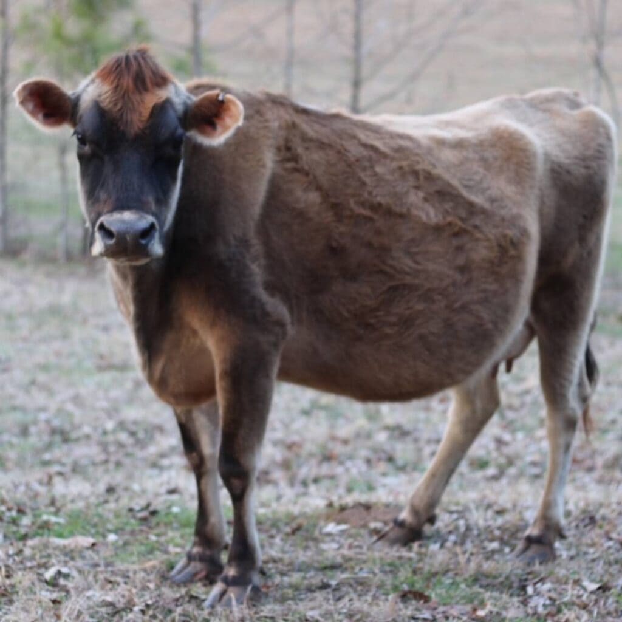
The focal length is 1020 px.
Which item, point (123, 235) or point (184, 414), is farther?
point (184, 414)

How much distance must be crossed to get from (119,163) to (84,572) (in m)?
2.38

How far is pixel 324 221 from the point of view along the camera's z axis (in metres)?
5.99

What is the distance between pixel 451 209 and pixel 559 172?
1.03m

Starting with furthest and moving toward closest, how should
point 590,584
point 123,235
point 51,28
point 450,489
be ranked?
1. point 51,28
2. point 450,489
3. point 590,584
4. point 123,235

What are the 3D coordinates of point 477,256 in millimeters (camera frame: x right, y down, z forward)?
(1062, -346, 6520)

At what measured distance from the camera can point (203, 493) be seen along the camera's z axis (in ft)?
20.6

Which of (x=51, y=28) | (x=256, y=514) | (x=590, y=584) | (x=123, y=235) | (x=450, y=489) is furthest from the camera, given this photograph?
(x=51, y=28)

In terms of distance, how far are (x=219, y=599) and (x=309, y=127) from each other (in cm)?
280

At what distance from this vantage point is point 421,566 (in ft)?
20.6

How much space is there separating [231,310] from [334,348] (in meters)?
0.87

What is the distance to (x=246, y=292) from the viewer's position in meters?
5.54

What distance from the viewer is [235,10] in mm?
53719

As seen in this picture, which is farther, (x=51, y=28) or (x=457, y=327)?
(x=51, y=28)

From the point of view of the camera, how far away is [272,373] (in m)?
5.60

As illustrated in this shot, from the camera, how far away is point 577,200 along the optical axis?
7.07m

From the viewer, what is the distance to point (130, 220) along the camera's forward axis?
190 inches

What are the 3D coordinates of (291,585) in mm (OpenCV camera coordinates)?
(-109, 1568, 5840)

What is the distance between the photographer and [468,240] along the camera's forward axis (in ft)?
21.3

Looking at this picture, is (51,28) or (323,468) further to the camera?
(51,28)

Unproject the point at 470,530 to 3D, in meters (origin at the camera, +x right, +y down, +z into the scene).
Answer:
(1.13, 1.56, 7.26)

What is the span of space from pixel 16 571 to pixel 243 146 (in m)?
2.69

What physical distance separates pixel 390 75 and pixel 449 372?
4489cm
